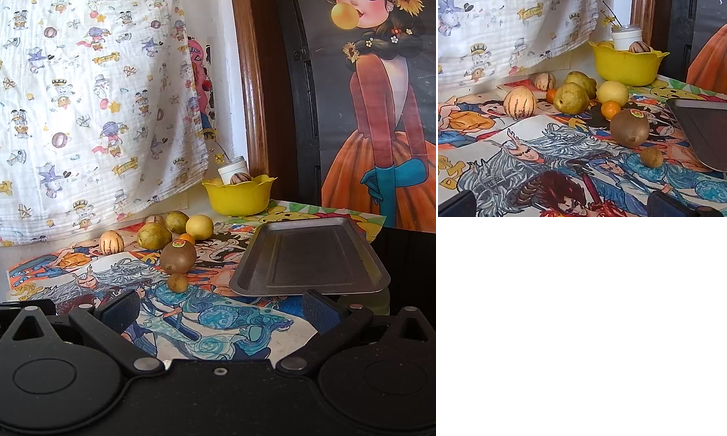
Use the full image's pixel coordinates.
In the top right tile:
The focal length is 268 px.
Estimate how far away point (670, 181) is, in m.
0.29
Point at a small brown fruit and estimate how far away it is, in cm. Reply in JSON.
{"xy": [651, 157], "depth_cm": 31.2}
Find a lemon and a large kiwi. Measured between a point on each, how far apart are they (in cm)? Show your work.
Lemon: pixel (612, 93), depth ≈ 49.9 cm
Large kiwi: pixel (630, 128), depth ≈ 35.0 cm
Difference across the image ≈ 6.6 cm
Depth difference = 49.9 − 35.0 = 14.9 cm
Distance = √(difference across the image² + depth difference²) = √(6.6² + 14.9²) = 16.3 cm
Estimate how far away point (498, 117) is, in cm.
43.3
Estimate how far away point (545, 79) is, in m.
0.58
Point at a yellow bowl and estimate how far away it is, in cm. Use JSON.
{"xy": [626, 67], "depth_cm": 63.8}
